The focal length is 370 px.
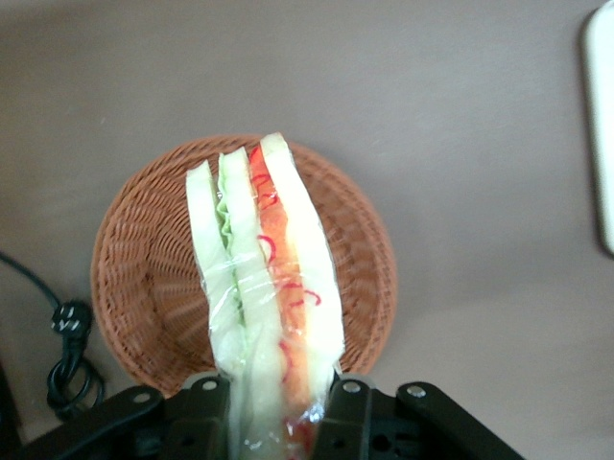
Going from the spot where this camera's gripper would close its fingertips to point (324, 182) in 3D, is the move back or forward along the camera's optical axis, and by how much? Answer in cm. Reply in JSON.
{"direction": "forward", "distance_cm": 17.3}

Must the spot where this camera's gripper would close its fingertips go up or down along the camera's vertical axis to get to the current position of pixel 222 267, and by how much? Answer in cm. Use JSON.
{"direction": "up", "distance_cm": 4.0}

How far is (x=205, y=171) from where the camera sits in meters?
0.163

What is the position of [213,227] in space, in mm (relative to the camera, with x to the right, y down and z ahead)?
(-38, -3, 145)

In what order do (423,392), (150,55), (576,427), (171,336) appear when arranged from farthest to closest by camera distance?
1. (576,427)
2. (171,336)
3. (150,55)
4. (423,392)

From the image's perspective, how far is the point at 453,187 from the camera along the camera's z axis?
1.294 ft

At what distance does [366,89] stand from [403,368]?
0.311 m

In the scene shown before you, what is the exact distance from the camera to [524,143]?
38.7 cm

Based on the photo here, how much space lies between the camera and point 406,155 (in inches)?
15.31

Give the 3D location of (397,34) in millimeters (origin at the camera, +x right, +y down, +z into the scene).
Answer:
(88, -200, 370)

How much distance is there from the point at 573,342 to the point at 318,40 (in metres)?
0.436

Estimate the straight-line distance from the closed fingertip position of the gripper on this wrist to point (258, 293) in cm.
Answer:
4.7

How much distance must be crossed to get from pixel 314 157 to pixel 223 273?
214 millimetres

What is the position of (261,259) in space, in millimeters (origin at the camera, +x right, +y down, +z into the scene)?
(-17, 9, 134)

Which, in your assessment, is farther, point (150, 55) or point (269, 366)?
point (150, 55)

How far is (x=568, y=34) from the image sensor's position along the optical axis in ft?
1.213

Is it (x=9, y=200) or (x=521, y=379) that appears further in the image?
(x=521, y=379)

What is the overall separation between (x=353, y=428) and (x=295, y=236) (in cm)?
6.7

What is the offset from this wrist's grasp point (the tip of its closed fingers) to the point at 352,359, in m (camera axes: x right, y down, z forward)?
(0.055, 0.073, 0.208)

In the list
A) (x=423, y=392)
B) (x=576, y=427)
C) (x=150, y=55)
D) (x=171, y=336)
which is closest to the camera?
(x=423, y=392)

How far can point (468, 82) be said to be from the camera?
0.377 m

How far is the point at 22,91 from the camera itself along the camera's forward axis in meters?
0.379

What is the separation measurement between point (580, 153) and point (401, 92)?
20.1 centimetres

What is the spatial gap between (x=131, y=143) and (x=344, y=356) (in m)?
0.313

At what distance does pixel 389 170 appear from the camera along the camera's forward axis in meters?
0.391

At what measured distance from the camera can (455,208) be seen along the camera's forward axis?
39.8 centimetres

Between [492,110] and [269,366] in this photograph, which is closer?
[269,366]
